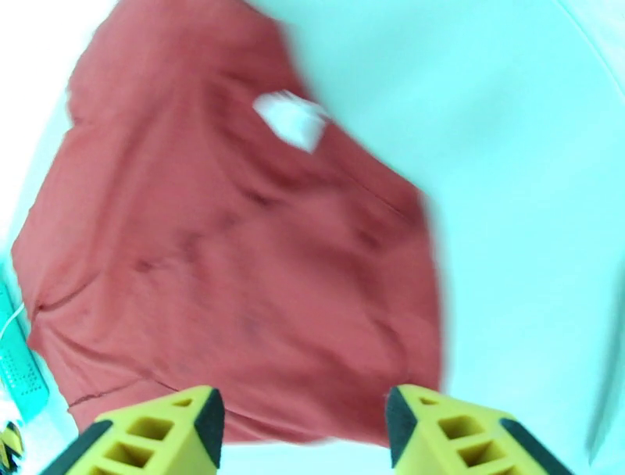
<question>How far is the dark red shirt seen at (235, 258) in front of your fingers, counting only the direction they point? [cm]</question>
<answer>12</answer>
<question>The gripper should point straight at the white label. How far must it move in each in-plane direction? [cm] Count right and up as positive.</question>
<answer>[-2, 6]</answer>
<question>sideways move needed to align with the dark red shirt? [cm] Count right as positive.</question>
<answer>-5</answer>
<question>I'd like the distance from the camera to the white label. [cm]</question>
<answer>18</answer>
